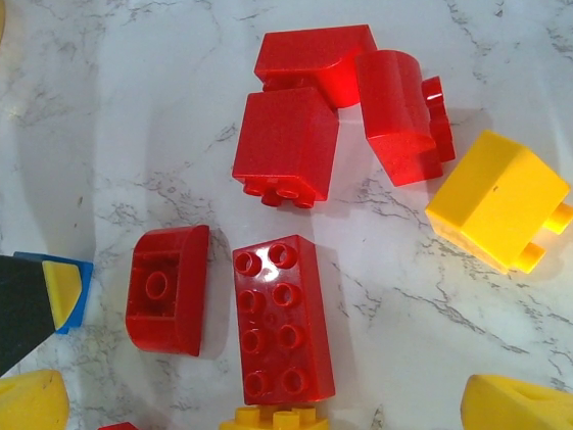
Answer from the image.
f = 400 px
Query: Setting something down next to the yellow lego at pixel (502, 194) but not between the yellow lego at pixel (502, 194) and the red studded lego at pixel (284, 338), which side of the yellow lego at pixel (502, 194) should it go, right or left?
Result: right
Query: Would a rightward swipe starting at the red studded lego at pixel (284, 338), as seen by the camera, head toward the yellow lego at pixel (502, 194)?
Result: yes
